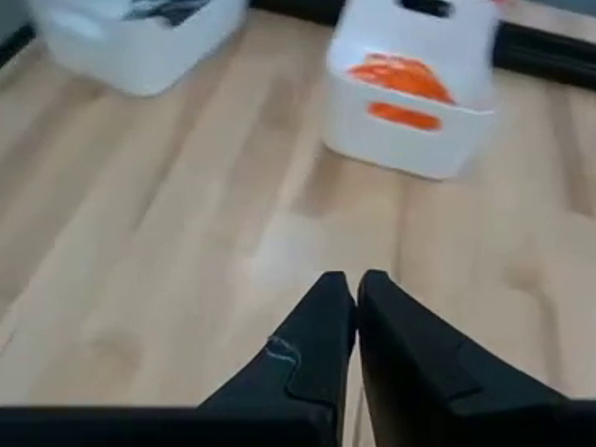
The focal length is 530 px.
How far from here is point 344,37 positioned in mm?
462

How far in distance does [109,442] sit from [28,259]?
0.36 meters

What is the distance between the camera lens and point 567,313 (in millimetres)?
375

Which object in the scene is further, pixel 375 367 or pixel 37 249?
pixel 37 249

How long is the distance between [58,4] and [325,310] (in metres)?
0.43

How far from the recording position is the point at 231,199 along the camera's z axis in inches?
15.96

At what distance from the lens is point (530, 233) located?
0.42 metres

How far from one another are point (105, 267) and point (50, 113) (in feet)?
0.55

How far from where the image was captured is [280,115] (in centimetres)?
47.8

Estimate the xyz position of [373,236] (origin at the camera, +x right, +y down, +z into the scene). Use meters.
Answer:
(0.058, 0.010, 0.399)

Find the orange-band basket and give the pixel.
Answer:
(411, 76)

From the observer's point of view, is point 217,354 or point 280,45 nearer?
point 217,354

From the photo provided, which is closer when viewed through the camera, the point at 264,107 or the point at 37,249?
the point at 37,249

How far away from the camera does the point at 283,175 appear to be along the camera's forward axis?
43.0 centimetres

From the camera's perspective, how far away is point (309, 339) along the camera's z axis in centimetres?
7.5

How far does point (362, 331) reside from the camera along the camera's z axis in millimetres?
95

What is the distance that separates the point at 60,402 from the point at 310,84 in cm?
35.4

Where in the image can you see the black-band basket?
[134,2]

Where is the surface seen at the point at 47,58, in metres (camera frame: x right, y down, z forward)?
(-0.232, -0.153, 0.488)
